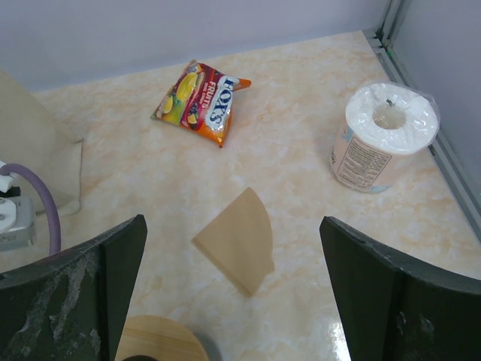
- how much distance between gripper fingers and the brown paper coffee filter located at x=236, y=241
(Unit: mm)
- Around 273mm, I'd say.
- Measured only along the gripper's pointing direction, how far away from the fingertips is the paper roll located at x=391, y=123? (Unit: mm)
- The paper roll located at x=391, y=123: 202mm.
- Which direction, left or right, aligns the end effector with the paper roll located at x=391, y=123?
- Confirmed: right.
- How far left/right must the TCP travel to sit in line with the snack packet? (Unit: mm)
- That's 67mm left.
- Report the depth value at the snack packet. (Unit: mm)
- Looks like 484mm.
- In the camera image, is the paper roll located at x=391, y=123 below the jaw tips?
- No.
